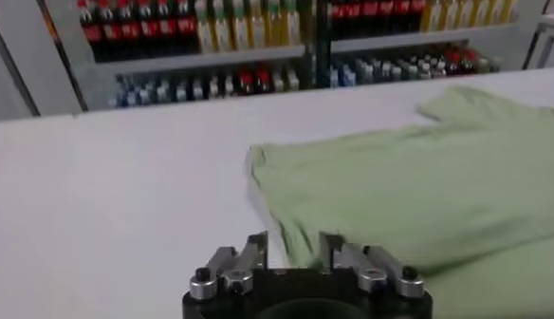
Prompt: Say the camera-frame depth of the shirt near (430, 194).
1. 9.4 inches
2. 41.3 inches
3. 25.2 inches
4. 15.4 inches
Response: 4.

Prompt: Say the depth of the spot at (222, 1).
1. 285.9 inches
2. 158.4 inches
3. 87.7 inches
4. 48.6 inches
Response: 4.

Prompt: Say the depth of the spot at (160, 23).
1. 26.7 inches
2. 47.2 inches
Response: 2.

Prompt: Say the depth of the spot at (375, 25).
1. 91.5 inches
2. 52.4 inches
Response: 2.

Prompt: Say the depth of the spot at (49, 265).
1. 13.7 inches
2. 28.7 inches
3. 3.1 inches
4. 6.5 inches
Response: 1.

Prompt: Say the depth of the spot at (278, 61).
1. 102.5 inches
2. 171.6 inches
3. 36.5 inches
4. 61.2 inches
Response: 4.

